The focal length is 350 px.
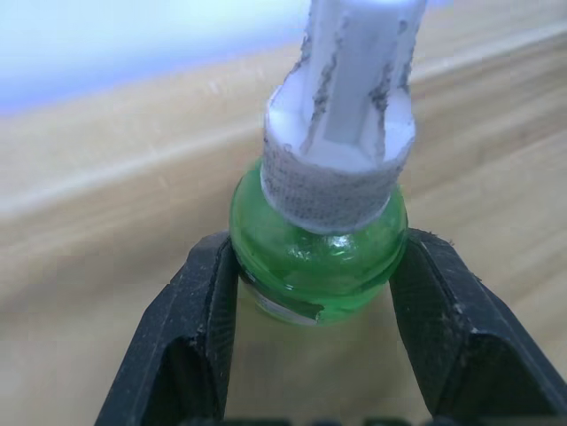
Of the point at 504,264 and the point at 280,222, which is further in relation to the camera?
the point at 504,264

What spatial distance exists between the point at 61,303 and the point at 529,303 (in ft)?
0.45

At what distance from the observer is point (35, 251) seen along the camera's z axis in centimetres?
10.8

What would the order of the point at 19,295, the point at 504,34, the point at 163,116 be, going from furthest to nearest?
the point at 504,34
the point at 163,116
the point at 19,295

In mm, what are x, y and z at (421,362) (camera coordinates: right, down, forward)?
(29, 31, 72)

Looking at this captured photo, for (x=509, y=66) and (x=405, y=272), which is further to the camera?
(x=509, y=66)

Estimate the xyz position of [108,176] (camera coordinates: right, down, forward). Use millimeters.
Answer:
(-63, -12, 127)

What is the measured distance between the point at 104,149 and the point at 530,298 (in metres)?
0.15

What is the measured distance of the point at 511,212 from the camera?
4.86 inches

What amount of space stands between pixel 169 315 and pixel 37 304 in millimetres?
60

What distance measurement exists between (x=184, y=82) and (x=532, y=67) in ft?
0.57

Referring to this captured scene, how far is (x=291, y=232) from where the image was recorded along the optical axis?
2.57 inches

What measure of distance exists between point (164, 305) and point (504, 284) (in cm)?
10.0

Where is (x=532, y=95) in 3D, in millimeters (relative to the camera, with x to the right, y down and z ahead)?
(118, -54, 165)

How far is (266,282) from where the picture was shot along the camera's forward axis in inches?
2.84

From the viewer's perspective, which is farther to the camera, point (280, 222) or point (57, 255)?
point (57, 255)

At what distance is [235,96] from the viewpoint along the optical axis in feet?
0.51

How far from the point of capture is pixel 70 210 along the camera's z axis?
11.7 cm

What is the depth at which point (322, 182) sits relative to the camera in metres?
0.05

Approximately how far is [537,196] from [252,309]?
0.11 m

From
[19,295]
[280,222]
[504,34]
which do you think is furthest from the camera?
[504,34]

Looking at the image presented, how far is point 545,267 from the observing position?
111 mm

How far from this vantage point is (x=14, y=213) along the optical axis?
11.6cm
